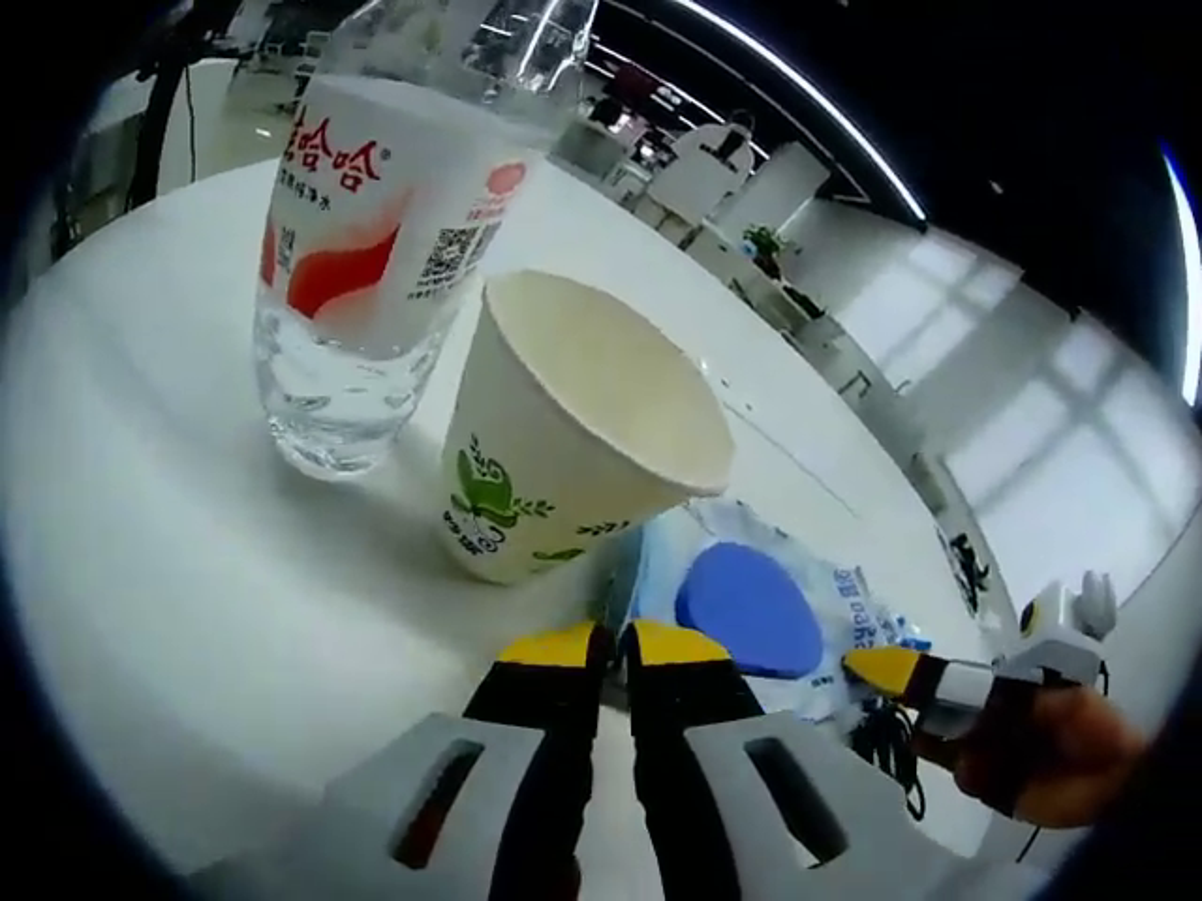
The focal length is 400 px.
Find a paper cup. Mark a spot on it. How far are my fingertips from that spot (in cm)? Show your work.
Where the fingertips would meet: at (608, 605), depth ≈ 12.4 cm
Paper cup: at (586, 427), depth ≈ 7.0 cm
Forward = object depth - fingertip depth = 7.0 - 12.4 = -5.4 cm
Right of the fingertips ≈ -0.3 cm
Down from the fingertips ≈ -5.5 cm
Total distance = √(forward² + right² + down²) = √((-5.4)² + (-0.3)² + (-5.5)²) = 7.7 cm
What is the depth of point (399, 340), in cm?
7.6
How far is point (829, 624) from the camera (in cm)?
20.6
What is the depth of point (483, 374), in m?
0.079
